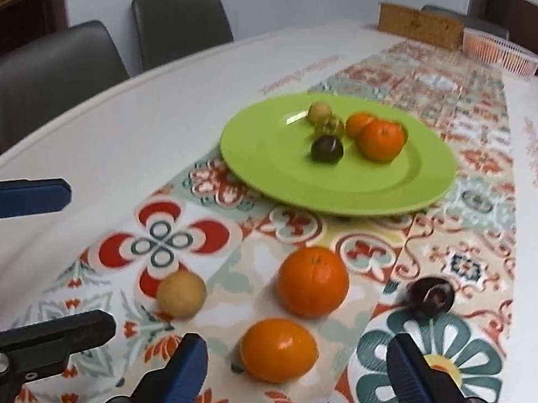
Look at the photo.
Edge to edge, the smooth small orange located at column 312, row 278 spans 3.9 centimetres.
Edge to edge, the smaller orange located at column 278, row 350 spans 3.6 centimetres.
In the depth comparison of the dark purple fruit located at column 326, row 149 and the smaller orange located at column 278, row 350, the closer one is the smaller orange.
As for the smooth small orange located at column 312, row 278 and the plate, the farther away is the plate.
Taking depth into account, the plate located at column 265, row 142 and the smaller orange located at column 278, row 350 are 21.9 centimetres apart.
